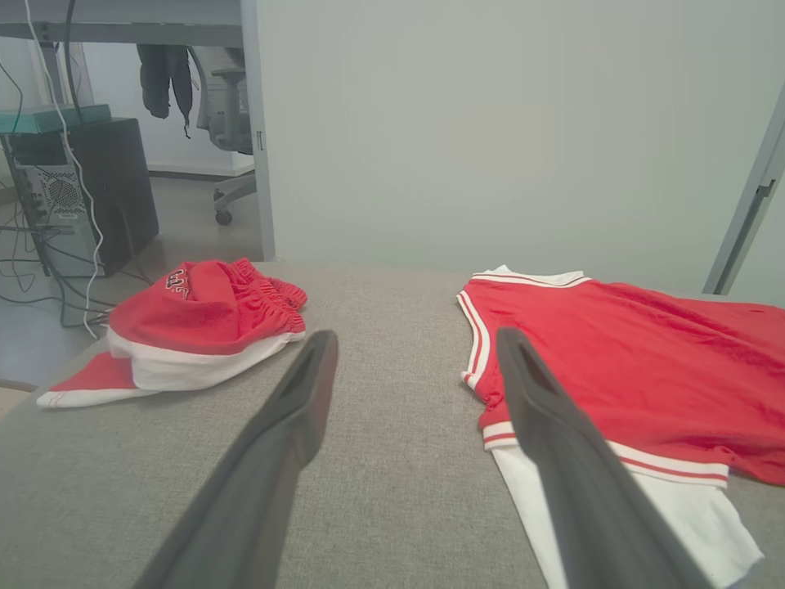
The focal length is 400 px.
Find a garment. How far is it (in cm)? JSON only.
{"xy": [214, 317], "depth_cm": 30.6}
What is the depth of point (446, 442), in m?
0.279
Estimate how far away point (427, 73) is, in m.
0.727
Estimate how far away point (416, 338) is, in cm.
38.6
